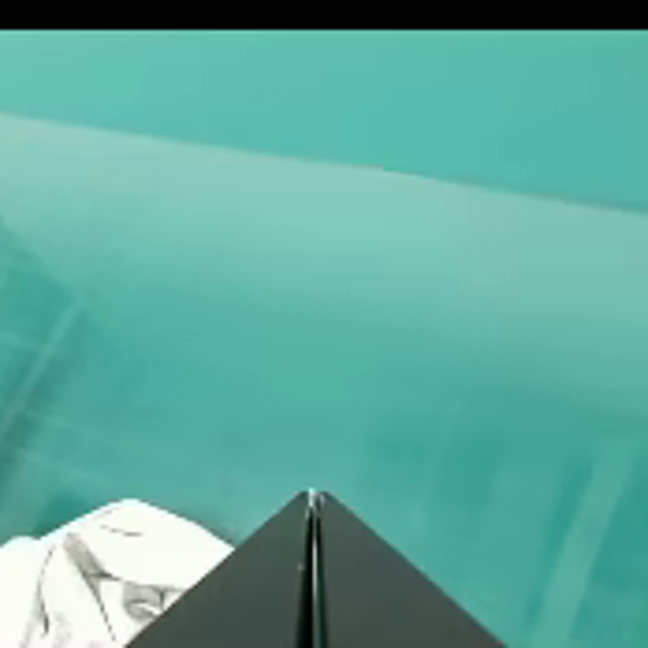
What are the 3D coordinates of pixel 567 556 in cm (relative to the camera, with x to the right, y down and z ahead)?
(15.3, 14.7, 53.9)

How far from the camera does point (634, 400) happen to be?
57.9 cm

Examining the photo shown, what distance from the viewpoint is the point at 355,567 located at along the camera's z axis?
13.0 centimetres

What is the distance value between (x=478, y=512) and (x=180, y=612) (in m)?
0.474

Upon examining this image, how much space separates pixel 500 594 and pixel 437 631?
0.456 m

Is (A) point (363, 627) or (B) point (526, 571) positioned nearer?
(A) point (363, 627)

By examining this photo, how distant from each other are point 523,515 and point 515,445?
49 millimetres

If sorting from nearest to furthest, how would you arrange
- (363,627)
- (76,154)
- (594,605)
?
(363,627) → (594,605) → (76,154)

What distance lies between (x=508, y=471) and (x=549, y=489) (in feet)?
0.094

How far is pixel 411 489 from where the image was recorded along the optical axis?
57.9 centimetres

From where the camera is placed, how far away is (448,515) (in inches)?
22.27

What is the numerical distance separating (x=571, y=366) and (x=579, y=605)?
0.530ft

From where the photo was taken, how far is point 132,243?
0.730m

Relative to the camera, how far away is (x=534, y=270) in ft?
2.103

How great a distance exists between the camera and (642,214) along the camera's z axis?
648 millimetres

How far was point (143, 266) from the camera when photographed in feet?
2.349

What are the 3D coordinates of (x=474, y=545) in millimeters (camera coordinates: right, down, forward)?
(98, 144, 553)

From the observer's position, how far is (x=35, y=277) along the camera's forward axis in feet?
2.408

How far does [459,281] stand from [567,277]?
7.6 cm

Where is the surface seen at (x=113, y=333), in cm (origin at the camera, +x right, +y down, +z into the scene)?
(-17.2, 0.7, 69.0)

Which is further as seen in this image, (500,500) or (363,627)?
(500,500)

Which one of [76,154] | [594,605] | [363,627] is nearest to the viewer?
[363,627]

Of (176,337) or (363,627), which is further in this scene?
(176,337)
